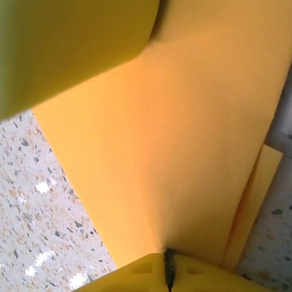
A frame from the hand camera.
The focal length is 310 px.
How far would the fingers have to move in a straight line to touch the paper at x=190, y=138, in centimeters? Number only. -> 4.4
